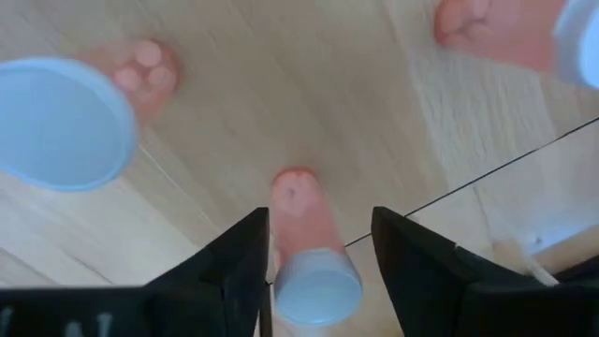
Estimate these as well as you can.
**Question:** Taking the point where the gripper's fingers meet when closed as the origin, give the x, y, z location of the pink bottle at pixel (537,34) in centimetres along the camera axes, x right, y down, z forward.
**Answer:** [4.8, -5.1, -3.6]

